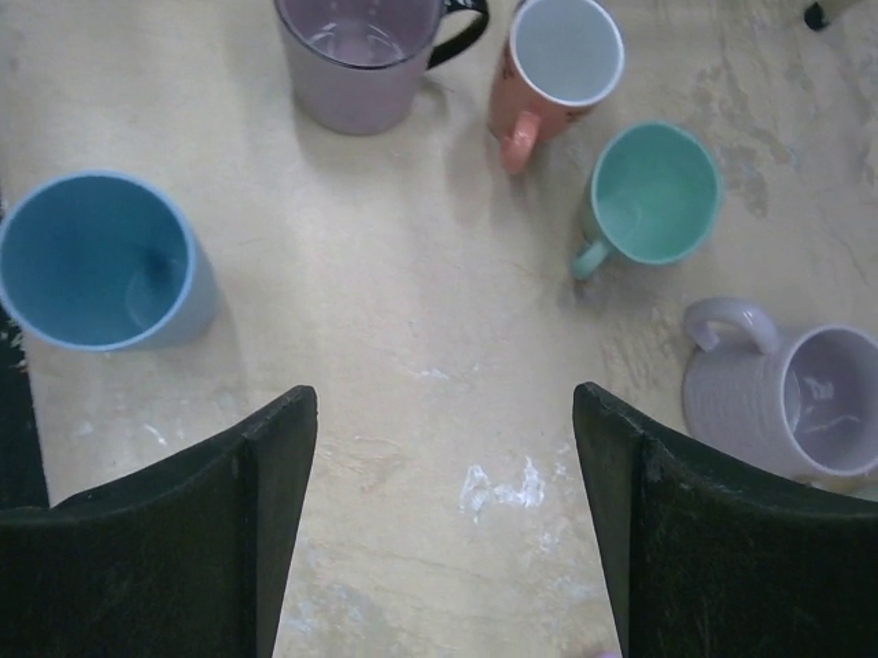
Question: Suppose the blue cup near (104, 267) gets towed away from the pale mug near (778, 398). Which side of the blue cup near (104, 267) is at the back, right or left? Format: JSON
Answer: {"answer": "right"}

Question: Drawing a vertical divider line midway between the black handle near (468, 37) and the pale mug near (778, 398), which side of it is the pale mug near (778, 398) on, right or left? Format: JSON
Answer: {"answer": "right"}

Question: To grab the blue cup near (104, 267), should the gripper move toward the left or right side of the image? Format: JSON
Answer: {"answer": "left"}

Question: If this photo were flipped upside down, would the pale mug near (778, 398) appear below the black handle near (468, 37)? Format: JSON
Answer: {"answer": "no"}

